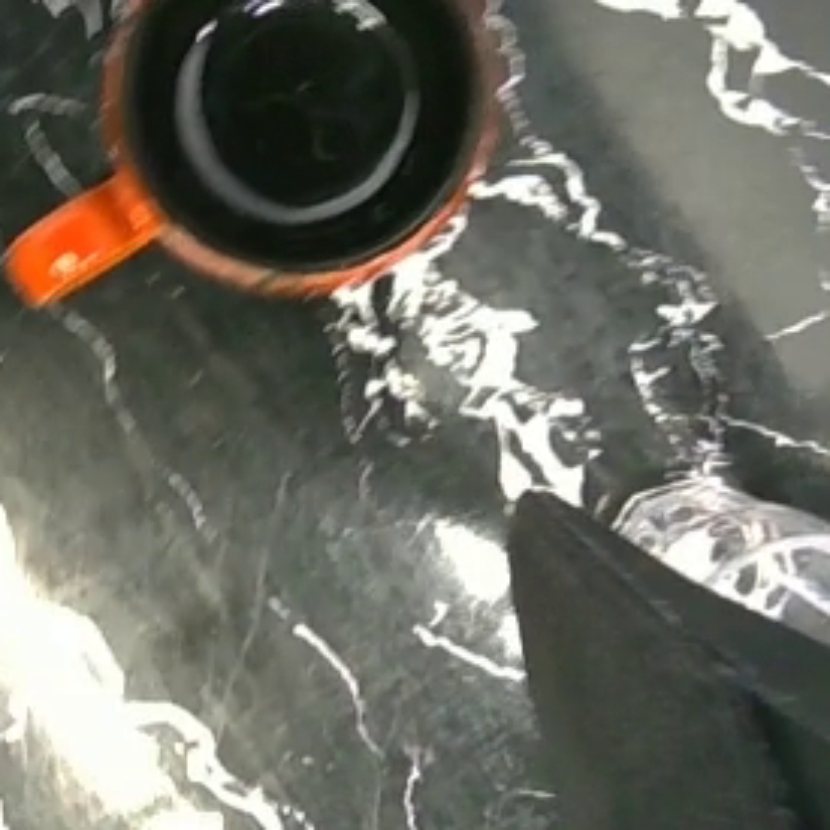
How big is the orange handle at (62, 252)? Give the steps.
Actual size ~ 3.2 cm
Endpoints: (15, 284), (143, 199)
Size in the image = sqrt((143 - 15)**2 + (284 - 199)**2) = 154 px
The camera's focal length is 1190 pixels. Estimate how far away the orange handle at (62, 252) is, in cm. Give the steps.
Distance from the camera = focal length * actual size / size in the image = 1190 * 3.2 / 154 = 24.7 cm
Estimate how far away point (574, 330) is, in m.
0.298
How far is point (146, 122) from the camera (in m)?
0.239
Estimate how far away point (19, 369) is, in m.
0.300
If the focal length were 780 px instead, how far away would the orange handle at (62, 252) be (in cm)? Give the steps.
Distance from the camera = focal length * actual size / size in the image = 780 * 3.2 / 154 = 16.2 cm
